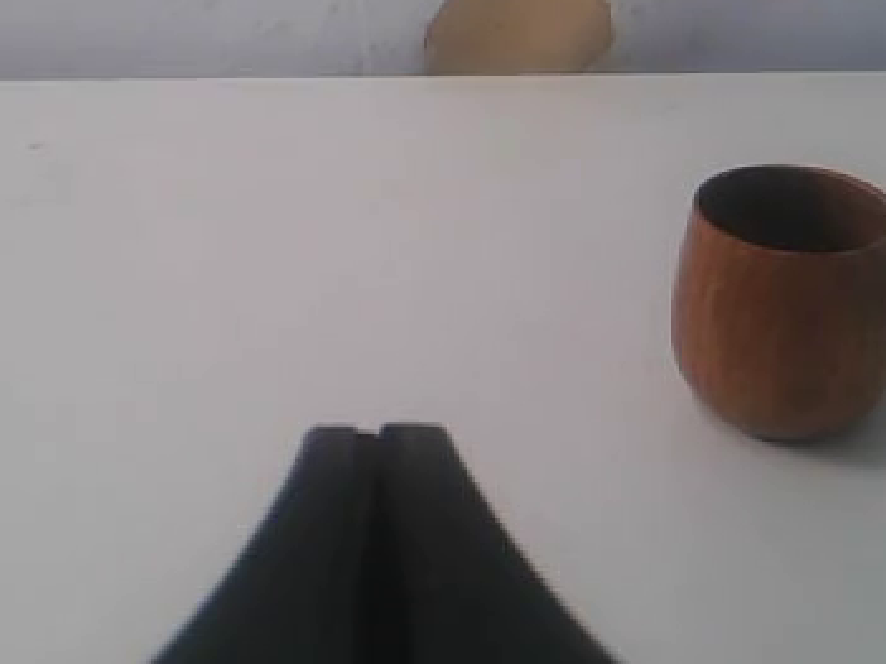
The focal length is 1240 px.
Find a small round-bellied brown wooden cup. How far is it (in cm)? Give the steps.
Location: (788, 296)
Edges: (787, 167), (787, 440)
Apparent size = 440 − 167 = 273 px
Physical size ≈ 9.1 cm
Depth = focal length × physical size / apparent size = 1240 × 9.1 / 273 = 41.3 cm
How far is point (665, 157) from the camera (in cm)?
59.9
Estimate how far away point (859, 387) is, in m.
0.394
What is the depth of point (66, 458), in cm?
42.7
